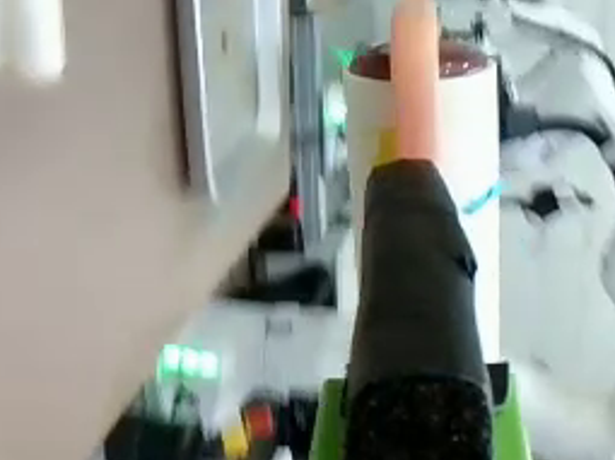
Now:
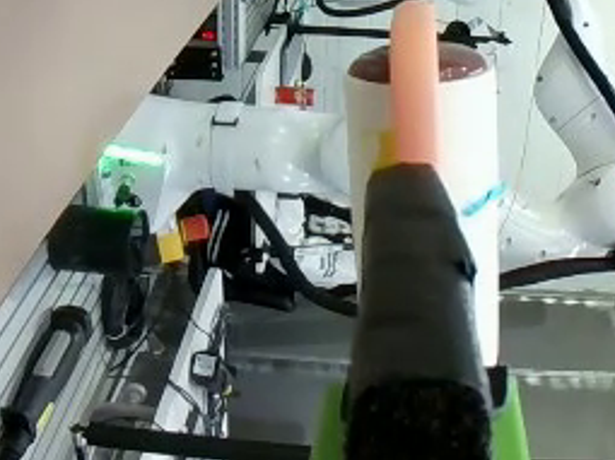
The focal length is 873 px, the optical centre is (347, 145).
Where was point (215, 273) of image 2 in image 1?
[284, 450]
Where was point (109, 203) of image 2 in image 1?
[167, 408]
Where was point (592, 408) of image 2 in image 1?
out of view
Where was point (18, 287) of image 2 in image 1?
out of view
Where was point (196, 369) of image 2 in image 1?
out of view
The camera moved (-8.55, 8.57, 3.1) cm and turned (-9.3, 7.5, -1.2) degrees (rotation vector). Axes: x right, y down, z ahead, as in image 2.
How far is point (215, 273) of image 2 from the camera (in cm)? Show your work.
Match in image 1: (284, 450)
Lens distortion: too large to triangulate
Estimated depth ≈ 143.5 cm
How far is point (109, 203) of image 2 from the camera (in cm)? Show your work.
Match in image 1: (167, 408)
Lens distortion: too large to triangulate
Estimated depth ≈ 104.4 cm
